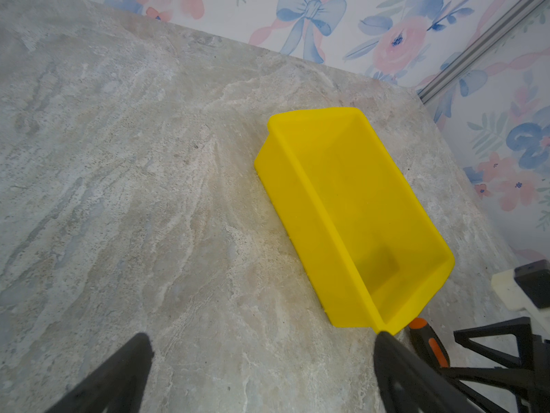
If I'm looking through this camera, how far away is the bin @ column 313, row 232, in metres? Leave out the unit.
0.255

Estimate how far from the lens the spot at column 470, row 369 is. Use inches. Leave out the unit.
10.1

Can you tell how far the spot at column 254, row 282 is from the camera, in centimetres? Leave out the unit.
25.2

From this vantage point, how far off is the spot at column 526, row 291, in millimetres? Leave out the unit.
232

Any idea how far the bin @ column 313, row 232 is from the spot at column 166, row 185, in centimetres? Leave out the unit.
16.9

